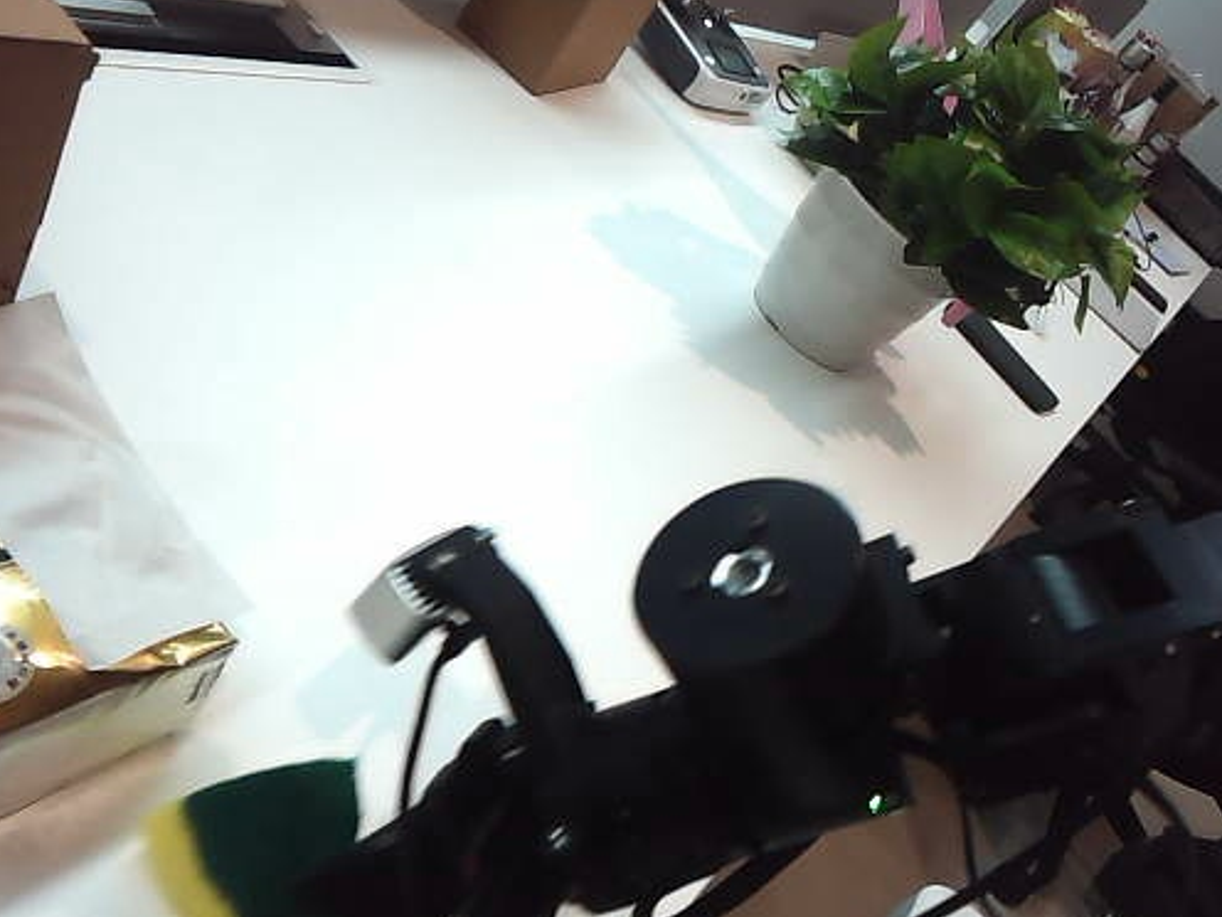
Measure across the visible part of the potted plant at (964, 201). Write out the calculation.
Physical size ≈ 23.4 cm
Opposite edges: (811, 190), (1126, 214)
Apparent size = √((1126 − 811)² + (214 − 190)²) = 316 px
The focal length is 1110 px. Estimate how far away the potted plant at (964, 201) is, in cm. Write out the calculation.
Distance = focal length × physical size / apparent size = 1110 × 23.4 / 316 = 82.2 cm
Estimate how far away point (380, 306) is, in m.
0.638
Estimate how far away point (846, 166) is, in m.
0.868
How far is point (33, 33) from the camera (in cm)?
30.7
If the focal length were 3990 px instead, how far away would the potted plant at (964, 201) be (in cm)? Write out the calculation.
Distance = focal length × physical size / apparent size = 3990 × 23.4 / 316 = 295.5 cm
